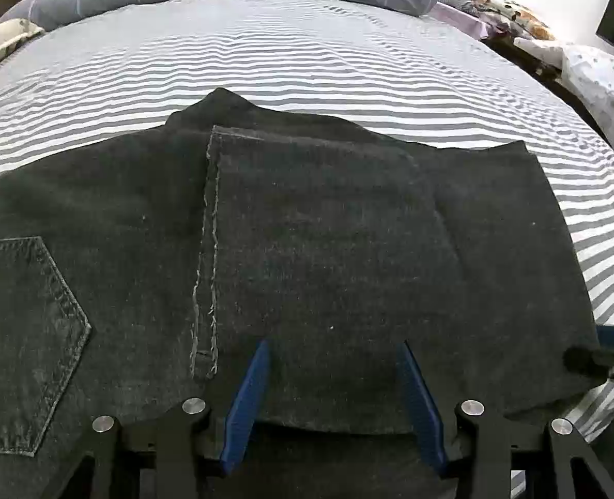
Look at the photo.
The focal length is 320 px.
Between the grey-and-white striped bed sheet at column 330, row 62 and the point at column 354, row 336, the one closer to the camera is the point at column 354, row 336.
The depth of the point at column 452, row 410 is 6.8 centimeters.
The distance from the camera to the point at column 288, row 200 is 16.0 centimeters.
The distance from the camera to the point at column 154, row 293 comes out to 12.3 centimeters.
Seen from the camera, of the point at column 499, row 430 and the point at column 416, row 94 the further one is the point at column 416, row 94.
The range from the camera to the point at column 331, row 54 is 34.5 centimeters.
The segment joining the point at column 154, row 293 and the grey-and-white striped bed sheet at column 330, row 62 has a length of 32.5 centimeters.
